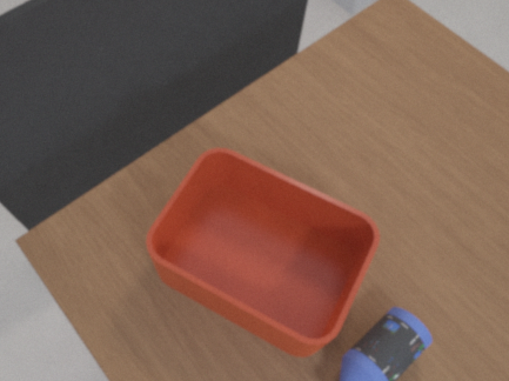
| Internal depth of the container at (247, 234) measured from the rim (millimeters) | 104 |
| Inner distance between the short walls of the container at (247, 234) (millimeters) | 266 |
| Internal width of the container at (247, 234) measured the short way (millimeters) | 186 |
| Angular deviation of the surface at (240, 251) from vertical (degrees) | 90 |
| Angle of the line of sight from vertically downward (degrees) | 28 |
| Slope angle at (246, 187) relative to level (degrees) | 90 |
